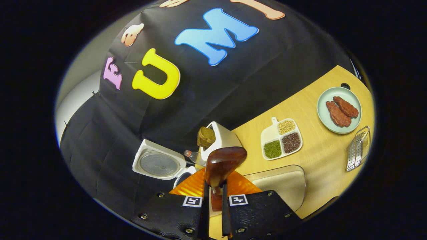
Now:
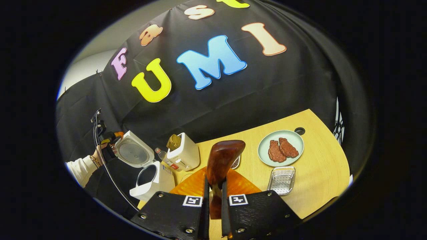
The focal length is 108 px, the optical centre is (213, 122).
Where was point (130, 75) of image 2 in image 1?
[128, 79]
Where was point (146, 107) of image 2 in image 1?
[159, 107]
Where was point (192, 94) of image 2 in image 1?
[208, 73]
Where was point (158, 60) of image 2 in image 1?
[152, 50]
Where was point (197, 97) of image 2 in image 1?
[216, 75]
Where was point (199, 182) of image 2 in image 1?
on the gripper
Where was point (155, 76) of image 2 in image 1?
[156, 68]
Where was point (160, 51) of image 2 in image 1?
[151, 42]
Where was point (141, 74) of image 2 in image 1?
[139, 72]
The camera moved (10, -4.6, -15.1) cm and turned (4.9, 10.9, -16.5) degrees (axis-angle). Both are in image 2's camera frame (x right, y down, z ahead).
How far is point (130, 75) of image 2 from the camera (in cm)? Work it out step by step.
Same point in image 1: (128, 79)
Lens distortion: too large to triangulate
Depth: about 59.3 cm
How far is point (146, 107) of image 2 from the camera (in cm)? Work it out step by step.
Same point in image 1: (159, 107)
Lens distortion: too large to triangulate
Depth: about 74.5 cm
